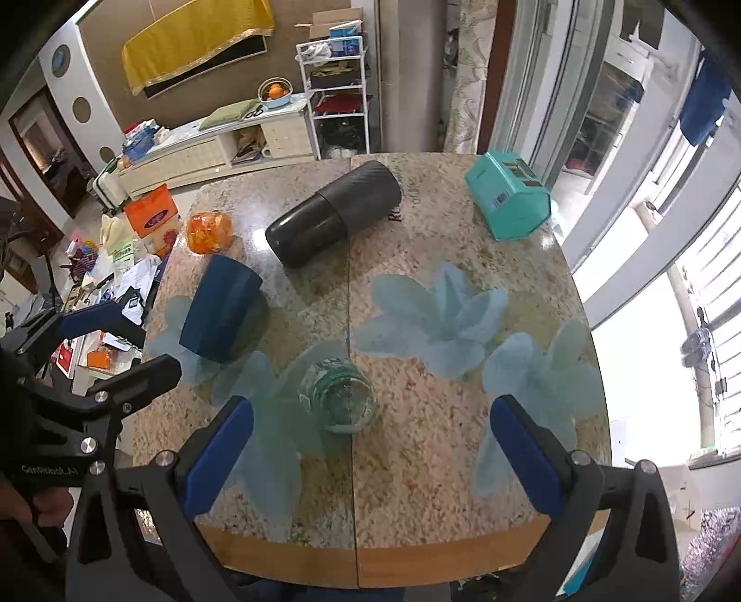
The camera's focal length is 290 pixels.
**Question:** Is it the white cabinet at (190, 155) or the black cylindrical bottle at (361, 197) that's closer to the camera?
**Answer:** black cylindrical bottle

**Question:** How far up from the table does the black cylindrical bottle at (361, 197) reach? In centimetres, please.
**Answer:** 7.8

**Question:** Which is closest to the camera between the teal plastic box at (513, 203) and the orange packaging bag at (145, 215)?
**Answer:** teal plastic box

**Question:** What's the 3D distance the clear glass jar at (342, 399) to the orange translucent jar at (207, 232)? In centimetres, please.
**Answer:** 29.7

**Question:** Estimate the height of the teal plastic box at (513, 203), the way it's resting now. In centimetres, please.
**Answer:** 10.0

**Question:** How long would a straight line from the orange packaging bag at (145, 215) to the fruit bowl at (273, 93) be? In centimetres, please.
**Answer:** 109.5

